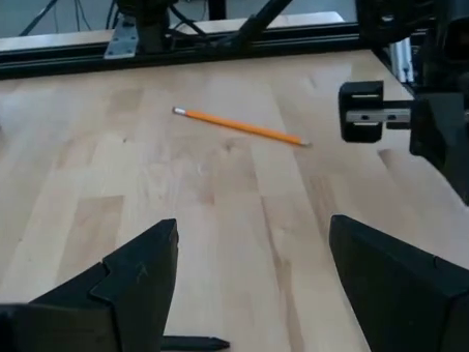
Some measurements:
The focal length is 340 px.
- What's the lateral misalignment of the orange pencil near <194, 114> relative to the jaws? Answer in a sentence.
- The left-right offset of the orange pencil near <194, 114> with respect to the end effector is 47 mm to the left.
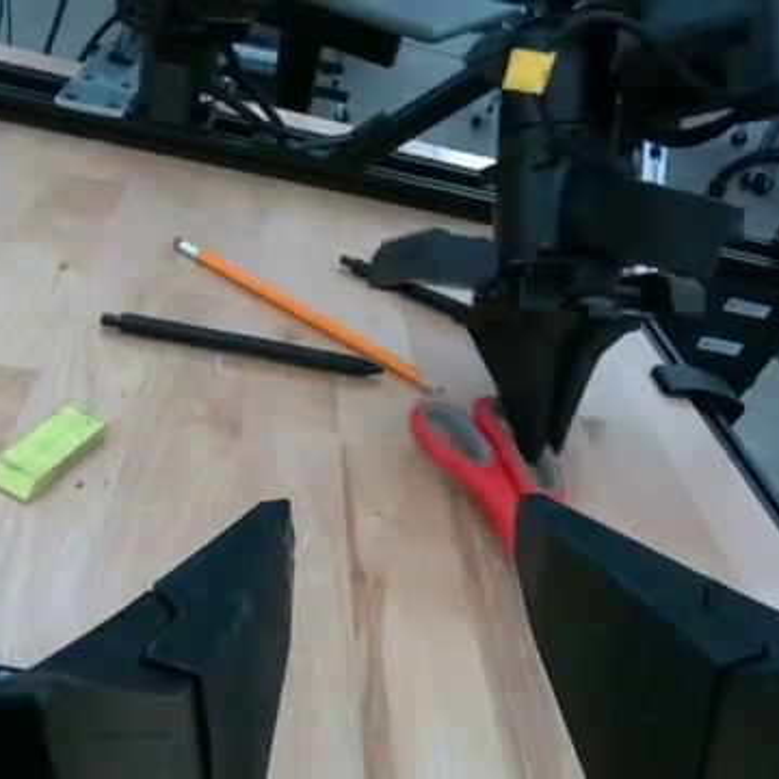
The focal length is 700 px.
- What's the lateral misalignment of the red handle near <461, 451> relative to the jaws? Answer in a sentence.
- The left-right offset of the red handle near <461, 451> with respect to the end effector is 50 mm to the right.
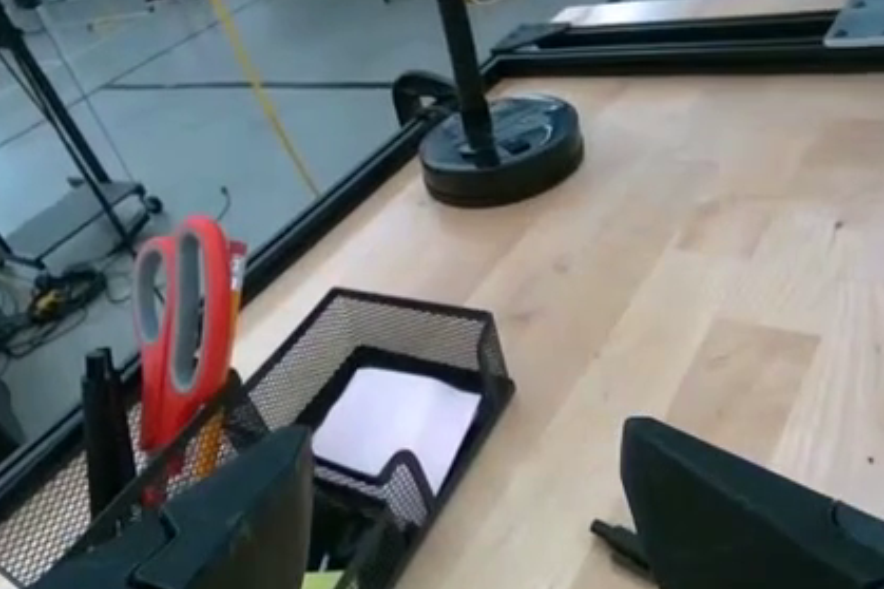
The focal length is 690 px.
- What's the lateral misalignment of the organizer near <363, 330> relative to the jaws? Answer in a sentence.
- The left-right offset of the organizer near <363, 330> with respect to the end effector is 32 mm to the left.
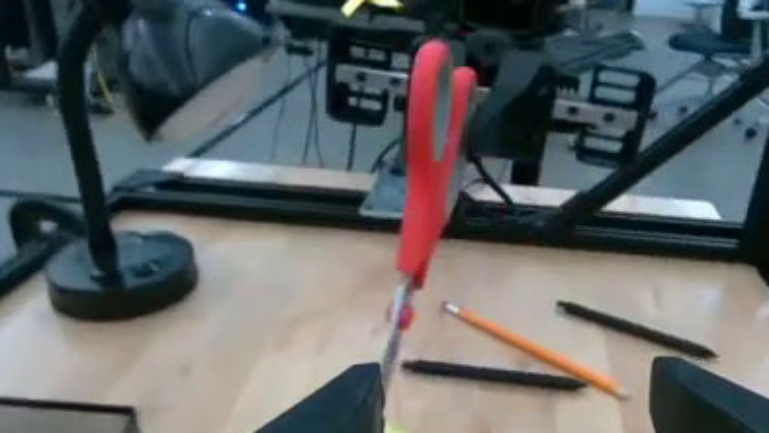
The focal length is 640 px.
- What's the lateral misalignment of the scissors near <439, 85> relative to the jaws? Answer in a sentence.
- The left-right offset of the scissors near <439, 85> with respect to the end effector is 17 mm to the left.
